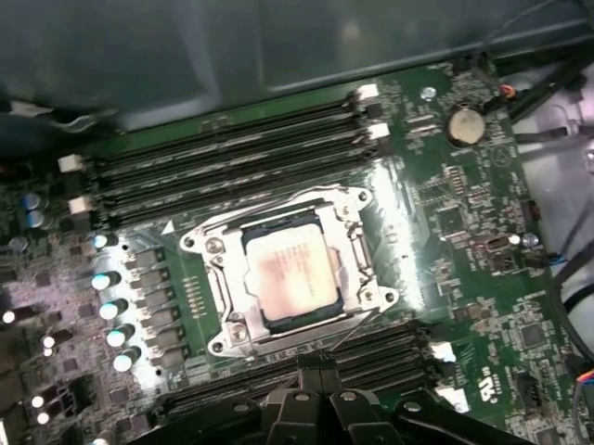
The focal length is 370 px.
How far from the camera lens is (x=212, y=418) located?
97 mm

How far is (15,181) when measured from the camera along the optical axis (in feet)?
0.601

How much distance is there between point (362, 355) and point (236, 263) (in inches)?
3.22

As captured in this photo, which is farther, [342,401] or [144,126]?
[144,126]

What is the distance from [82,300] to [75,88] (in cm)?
10.3

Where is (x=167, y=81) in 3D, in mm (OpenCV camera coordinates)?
(-54, -62, 156)

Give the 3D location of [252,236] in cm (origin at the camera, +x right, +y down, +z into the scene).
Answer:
(-2.2, 0.5, 18.9)

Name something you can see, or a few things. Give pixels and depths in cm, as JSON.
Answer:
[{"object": "cpu", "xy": [290, 273], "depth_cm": 18.6}]

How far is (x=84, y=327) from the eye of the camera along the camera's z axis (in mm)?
184

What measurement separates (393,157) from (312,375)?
12.4cm

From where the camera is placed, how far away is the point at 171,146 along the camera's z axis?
188 mm

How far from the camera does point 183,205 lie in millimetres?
190

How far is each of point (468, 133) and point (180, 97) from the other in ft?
0.498

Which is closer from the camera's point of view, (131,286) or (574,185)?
(131,286)

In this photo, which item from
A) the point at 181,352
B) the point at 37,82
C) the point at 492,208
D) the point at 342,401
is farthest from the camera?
the point at 492,208

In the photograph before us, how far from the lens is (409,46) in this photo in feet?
0.596

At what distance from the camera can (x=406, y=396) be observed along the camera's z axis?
0.622 ft

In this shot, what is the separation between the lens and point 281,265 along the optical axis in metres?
0.186
